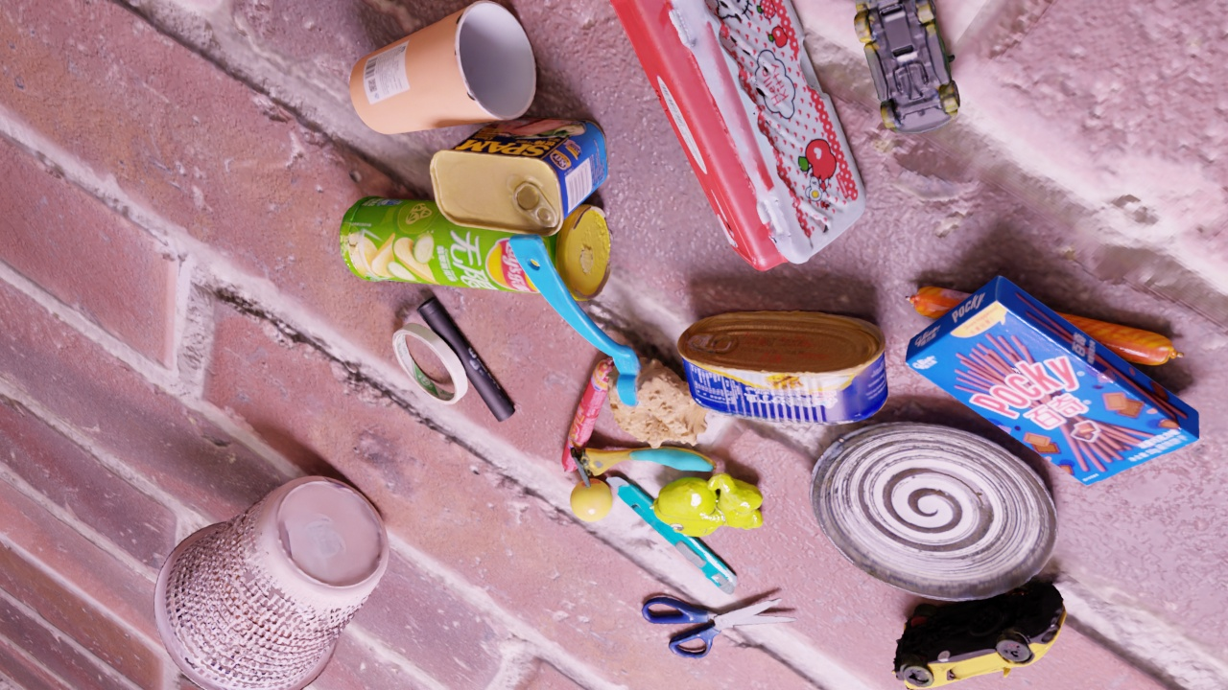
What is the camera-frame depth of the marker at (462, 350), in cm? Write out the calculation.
Opposite edges: (424, 300), (509, 417)
Real span parallel to the image plane ≈ 13.2 cm
Span in pixels = √((509 − 424)² + (417 − 300)²) = 145 px
Focal length ≈ 880 px
Depth = focal length × real span ÷ span in pixels = 880 × 13.2 ÷ 145 = 80.1 cm
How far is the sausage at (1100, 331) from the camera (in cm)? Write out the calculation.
Opposite edges: (911, 296), (1183, 356)
Real span parallel to the image plane ≈ 17.8 cm
Span in pixels = √((1183 − 911)² + (356 − 296)²) = 279 px
Depth = focal length × real span ÷ span in pixels = 880 × 17.8 ÷ 279 = 56.1 cm
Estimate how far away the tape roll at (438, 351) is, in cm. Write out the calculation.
Opposite edges: (399, 329), (461, 398)
Real span parallel to the image plane ≈ 8.7 cm
Span in pixels = √((461 − 399)² + (398 − 329)²) = 93 px
Depth = focal length × real span ÷ span in pixels = 880 × 8.7 ÷ 93 = 82.3 cm
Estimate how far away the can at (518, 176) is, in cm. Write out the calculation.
Opposite edges: (429, 174), (608, 174)
Real span parallel to the image plane ≈ 12.7 cm
Span in pixels = 608 − 429 = 179 px
Depth = focal length × real span ÷ span in pixels = 880 × 12.7 ÷ 179 = 62.4 cm
